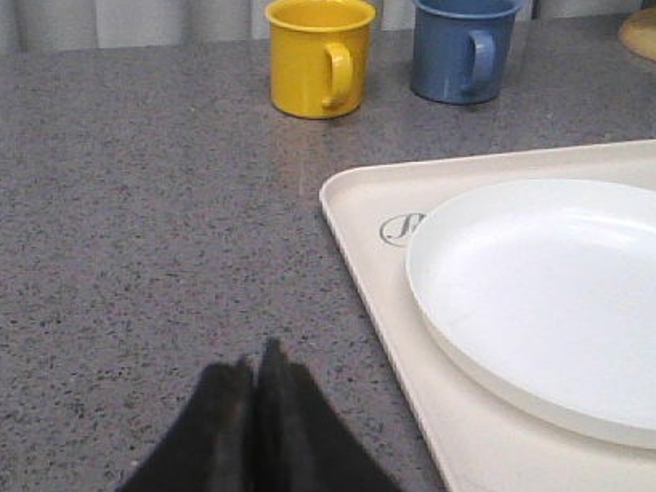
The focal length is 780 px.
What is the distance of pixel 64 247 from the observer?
16.55 inches

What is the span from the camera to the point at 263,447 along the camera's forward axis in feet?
0.349

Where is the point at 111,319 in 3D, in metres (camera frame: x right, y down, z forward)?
(-0.104, 0.036, 0.371)

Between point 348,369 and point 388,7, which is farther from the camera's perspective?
point 388,7

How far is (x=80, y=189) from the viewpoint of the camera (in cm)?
47.5

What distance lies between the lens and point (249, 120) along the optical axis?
56.8 cm

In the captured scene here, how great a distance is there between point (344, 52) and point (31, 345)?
29.1 centimetres

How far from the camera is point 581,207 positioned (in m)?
0.457

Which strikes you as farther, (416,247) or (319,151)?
(319,151)

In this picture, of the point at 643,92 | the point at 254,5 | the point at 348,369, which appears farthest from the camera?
the point at 254,5

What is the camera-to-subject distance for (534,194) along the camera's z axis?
46.0cm

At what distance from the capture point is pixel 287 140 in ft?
1.780

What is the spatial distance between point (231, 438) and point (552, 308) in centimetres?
31.9

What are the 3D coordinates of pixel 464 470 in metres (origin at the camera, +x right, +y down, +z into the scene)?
(0.051, 0.085, 0.305)

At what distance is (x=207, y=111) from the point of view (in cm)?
58.0

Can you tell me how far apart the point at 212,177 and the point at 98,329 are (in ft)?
0.521

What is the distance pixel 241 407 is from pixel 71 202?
38.8 centimetres

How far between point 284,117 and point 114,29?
21.6 cm

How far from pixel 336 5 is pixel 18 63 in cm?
27.7

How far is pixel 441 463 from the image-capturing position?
29.4 centimetres

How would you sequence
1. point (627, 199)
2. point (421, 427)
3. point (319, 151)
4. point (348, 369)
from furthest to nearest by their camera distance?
point (319, 151) > point (627, 199) > point (348, 369) > point (421, 427)

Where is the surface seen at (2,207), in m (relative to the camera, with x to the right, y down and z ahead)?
(-0.193, -0.023, 0.453)

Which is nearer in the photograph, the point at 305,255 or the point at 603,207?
the point at 305,255
